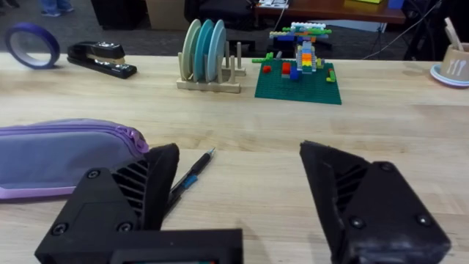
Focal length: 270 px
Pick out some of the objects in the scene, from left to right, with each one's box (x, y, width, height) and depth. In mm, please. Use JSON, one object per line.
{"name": "purple pencil case", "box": [0, 119, 149, 80], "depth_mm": 300}
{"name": "purple tape roll", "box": [6, 23, 54, 46], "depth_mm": 571}
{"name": "black stapler", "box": [67, 41, 70, 38], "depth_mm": 562}
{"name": "cardboard box", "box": [146, 0, 44, 31], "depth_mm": 3004}
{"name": "black pen", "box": [166, 148, 49, 67], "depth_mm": 338}
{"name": "plate", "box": [182, 19, 19, 60], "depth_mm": 476}
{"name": "plate", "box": [193, 20, 21, 60], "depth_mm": 471}
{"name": "plate", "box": [207, 20, 19, 61], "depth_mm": 471}
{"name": "colorful lego structure", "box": [253, 22, 88, 82], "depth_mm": 560}
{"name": "green lego baseplate", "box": [255, 60, 86, 45], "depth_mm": 531}
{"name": "plate", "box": [430, 65, 39, 22], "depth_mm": 560}

